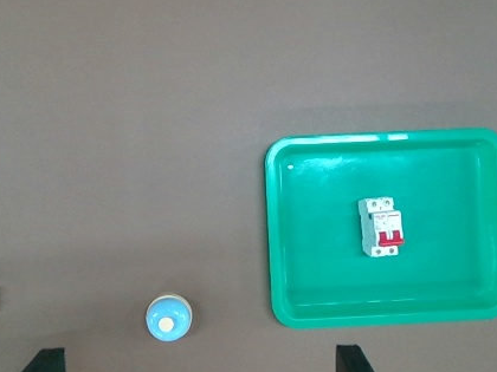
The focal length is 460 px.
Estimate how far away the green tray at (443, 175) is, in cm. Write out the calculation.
True span ≈ 26.5 cm
Opposite edges: (384, 132), (393, 323)
Span in pixels = √((393 − 384)² + (323 − 132)²) = 191 px
Distance from the camera = focal length × true span ÷ span in pixels = 460 × 26.5 ÷ 191 = 63.8 cm
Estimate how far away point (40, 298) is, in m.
0.655
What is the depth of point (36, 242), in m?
0.654
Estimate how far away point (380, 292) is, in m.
0.654
